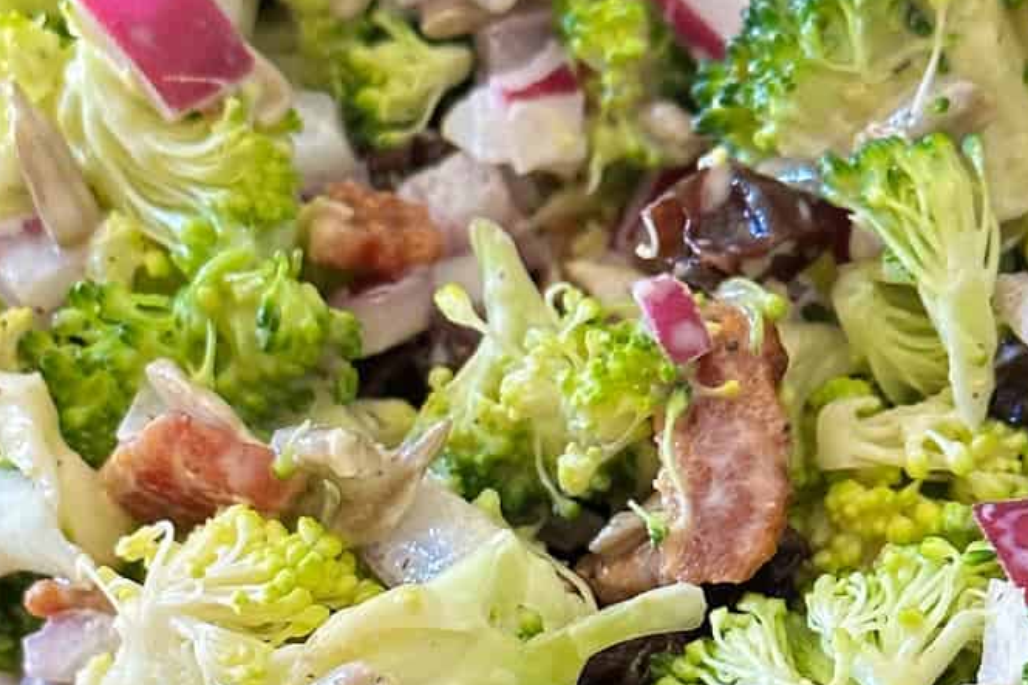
Q1. how wide the bacon bit @ x=725, y=458 is? Answer in cm.
A1. 1.0 centimeters

Q2. i need the depth for the bacon bit @ x=725, y=458
Answer in cm.
A2. 23.7 centimeters

Q3. I want to know how far the diced red onion @ x=164, y=30 is from the camera. Answer in cm.
A3. 25.7 centimeters

